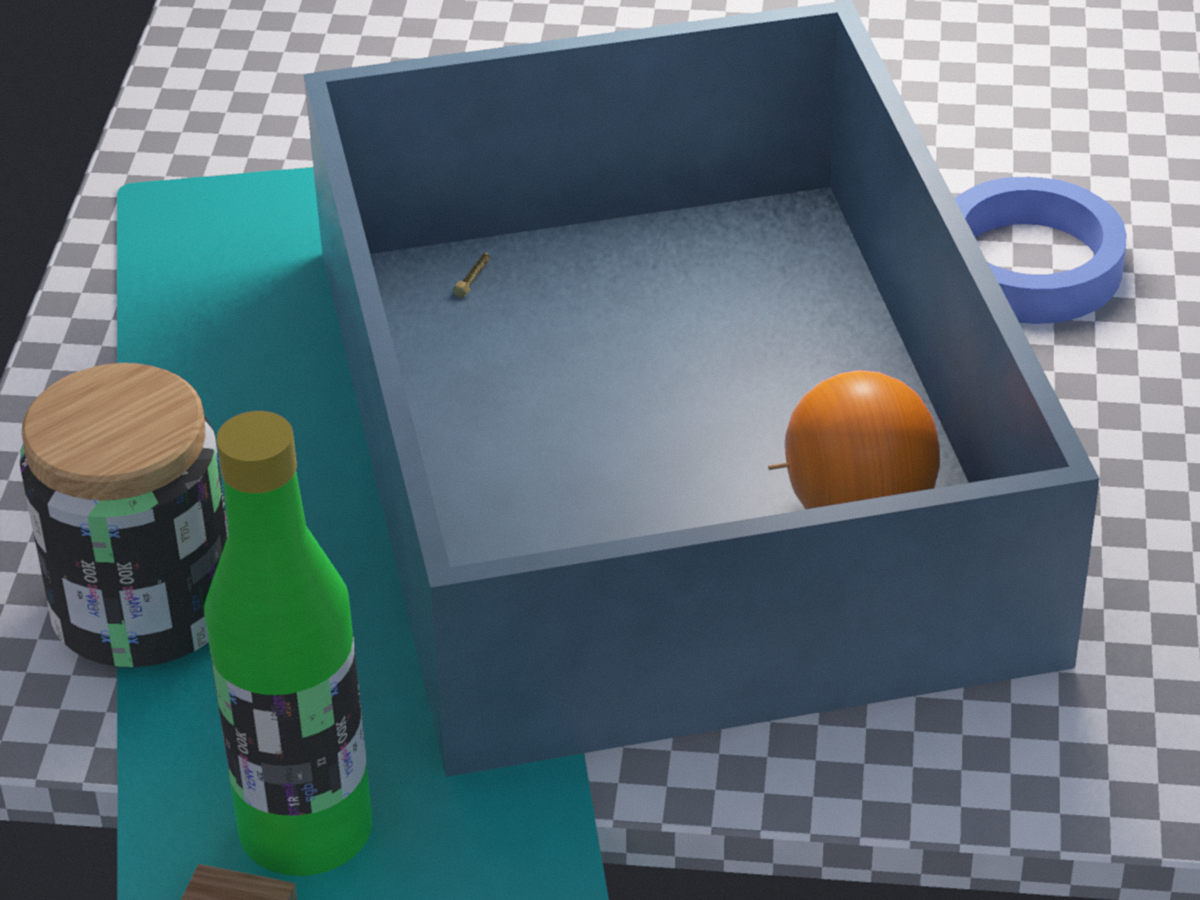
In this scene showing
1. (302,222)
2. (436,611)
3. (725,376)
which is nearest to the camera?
(436,611)

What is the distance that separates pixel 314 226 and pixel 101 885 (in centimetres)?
101.6

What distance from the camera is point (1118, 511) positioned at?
1.438 meters

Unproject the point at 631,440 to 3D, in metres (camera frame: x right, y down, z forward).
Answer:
(0.016, -0.005, 1.479)

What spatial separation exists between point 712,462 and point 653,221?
20.5 centimetres

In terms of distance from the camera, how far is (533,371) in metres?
1.521

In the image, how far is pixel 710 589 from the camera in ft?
4.165

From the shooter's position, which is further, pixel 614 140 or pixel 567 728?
pixel 614 140

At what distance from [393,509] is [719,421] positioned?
0.201 meters

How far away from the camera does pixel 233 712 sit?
1.212 metres

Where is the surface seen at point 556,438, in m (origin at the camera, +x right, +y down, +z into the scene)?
(-0.022, -0.006, 1.481)

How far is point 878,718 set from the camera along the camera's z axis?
1.336 m

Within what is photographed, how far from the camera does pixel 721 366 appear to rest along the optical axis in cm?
152.2

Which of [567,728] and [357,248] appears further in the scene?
[357,248]

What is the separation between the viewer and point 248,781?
1237 mm

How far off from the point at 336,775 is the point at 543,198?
0.465 meters

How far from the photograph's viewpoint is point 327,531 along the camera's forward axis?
4.712 feet
